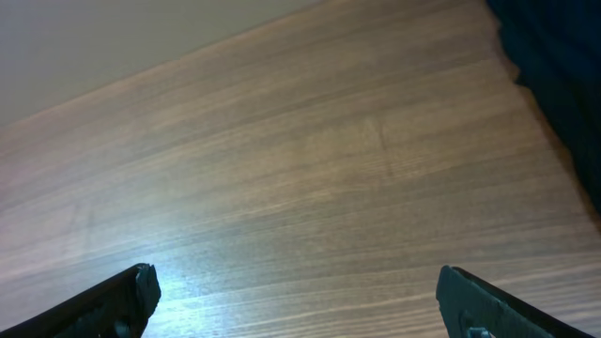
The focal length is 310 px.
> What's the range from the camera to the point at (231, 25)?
around 56.7 cm
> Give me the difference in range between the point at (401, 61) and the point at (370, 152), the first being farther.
around 5.9 cm
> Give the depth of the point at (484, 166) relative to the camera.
around 32.8 cm
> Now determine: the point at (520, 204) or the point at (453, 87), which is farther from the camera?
the point at (453, 87)
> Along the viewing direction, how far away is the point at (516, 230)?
around 28.9 cm
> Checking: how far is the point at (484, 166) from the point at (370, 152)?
around 12.4 cm
